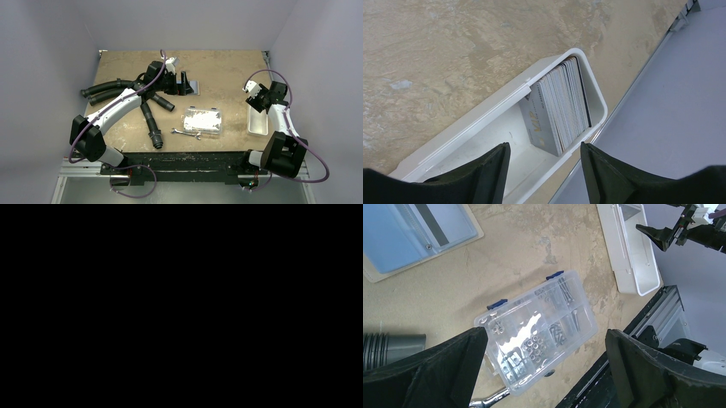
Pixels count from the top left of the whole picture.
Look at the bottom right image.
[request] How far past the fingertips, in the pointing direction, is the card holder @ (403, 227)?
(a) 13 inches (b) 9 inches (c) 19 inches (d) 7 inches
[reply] d
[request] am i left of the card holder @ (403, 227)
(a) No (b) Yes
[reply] a
